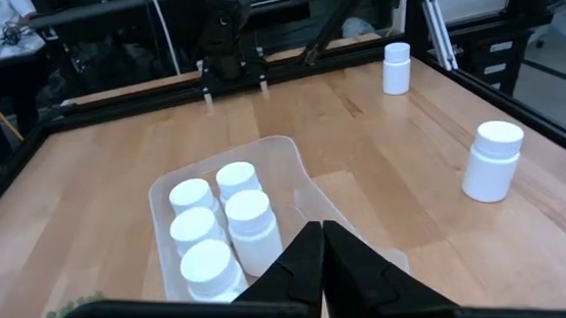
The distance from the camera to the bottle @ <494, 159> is 293 mm.
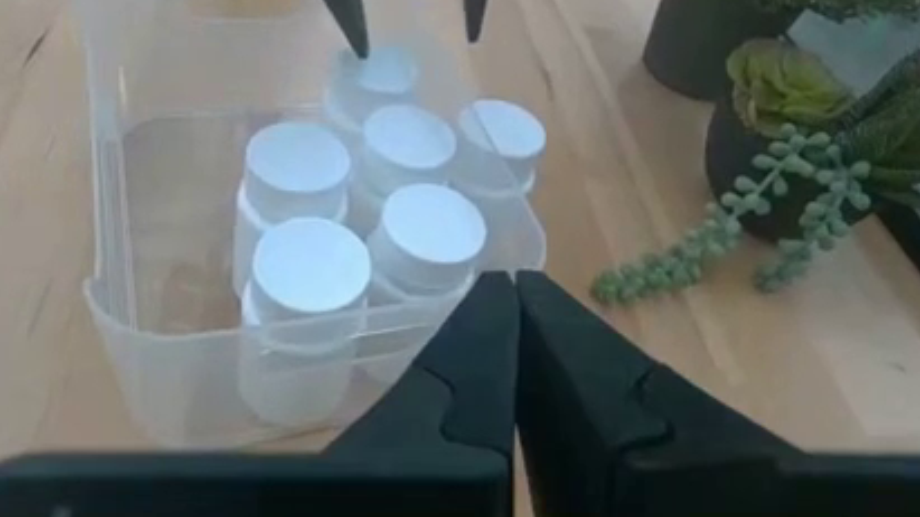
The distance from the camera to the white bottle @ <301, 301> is 208 mm.
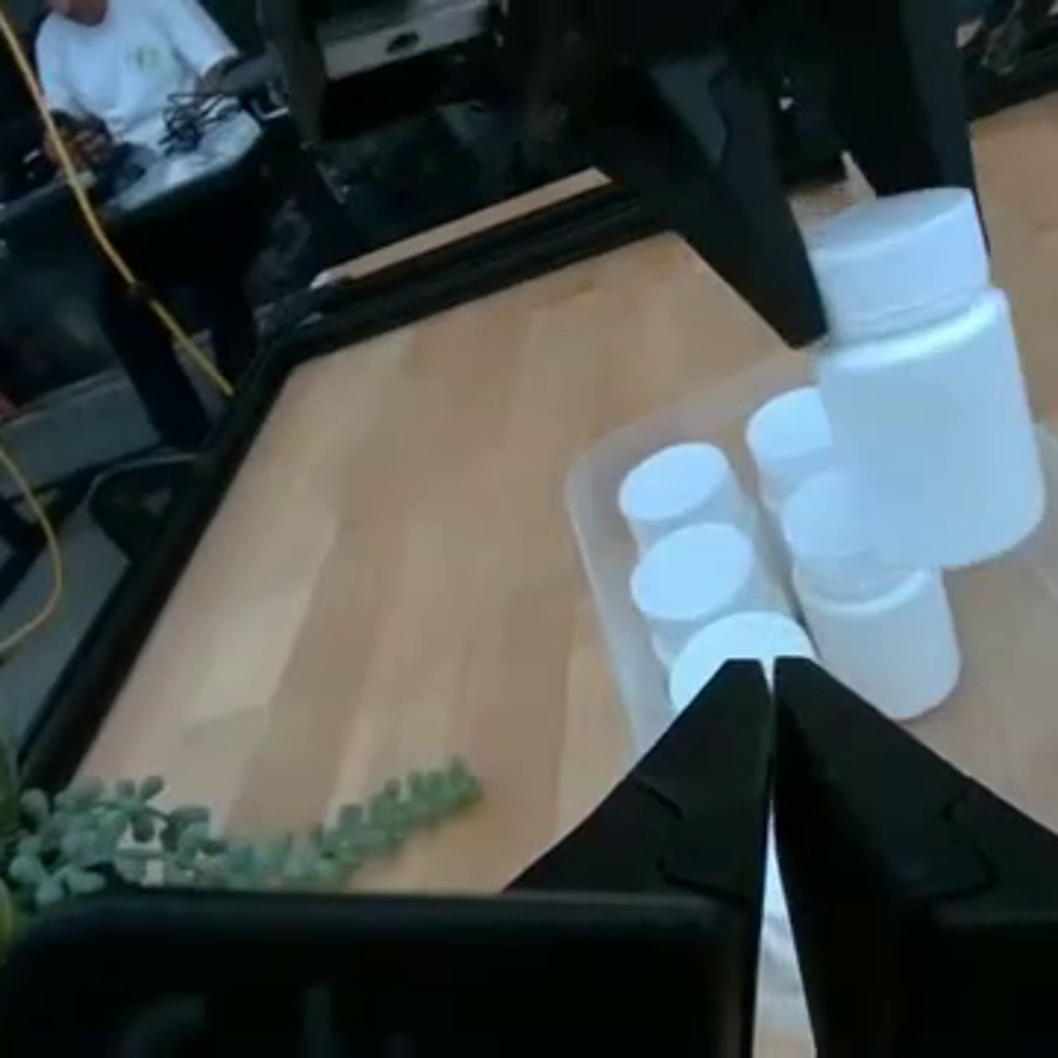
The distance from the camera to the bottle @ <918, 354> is 179 mm.
